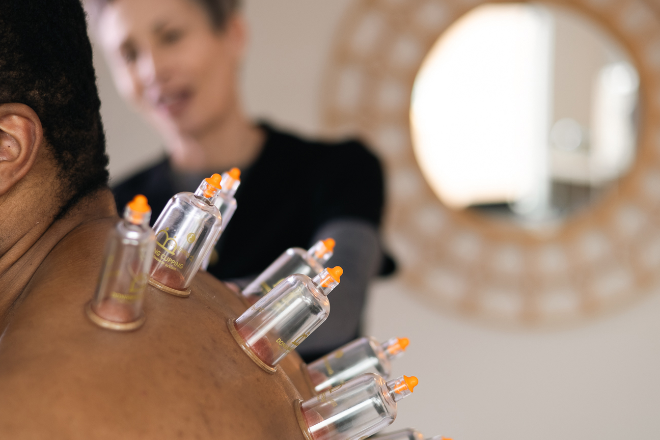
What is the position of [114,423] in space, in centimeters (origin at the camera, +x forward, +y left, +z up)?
(49, 15, -14)

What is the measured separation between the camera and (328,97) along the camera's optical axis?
268cm

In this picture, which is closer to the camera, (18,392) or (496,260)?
(18,392)

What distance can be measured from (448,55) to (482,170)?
45 cm

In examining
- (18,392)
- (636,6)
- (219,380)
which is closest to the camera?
(18,392)

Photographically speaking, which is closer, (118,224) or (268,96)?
(118,224)

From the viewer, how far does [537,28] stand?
8.82 ft

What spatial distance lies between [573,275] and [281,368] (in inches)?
84.7

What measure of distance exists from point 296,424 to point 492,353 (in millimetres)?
2175

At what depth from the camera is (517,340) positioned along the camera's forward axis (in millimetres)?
2698

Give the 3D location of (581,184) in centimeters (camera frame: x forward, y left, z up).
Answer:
(270, -95, 13)

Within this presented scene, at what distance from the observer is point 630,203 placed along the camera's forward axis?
267cm

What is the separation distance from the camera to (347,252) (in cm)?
133

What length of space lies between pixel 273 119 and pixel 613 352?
5.10ft

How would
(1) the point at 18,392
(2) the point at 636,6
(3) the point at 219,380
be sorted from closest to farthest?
(1) the point at 18,392
(3) the point at 219,380
(2) the point at 636,6

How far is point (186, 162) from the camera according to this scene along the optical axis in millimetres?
1724

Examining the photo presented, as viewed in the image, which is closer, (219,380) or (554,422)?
(219,380)

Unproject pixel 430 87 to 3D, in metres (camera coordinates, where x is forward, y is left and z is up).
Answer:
(2.69, -0.37, 0.50)

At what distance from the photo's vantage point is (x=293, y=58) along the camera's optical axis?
2722 millimetres

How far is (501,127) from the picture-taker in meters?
2.73

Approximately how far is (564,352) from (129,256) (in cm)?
243

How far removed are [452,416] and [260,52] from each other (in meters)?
1.56

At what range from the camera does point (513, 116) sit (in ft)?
8.97
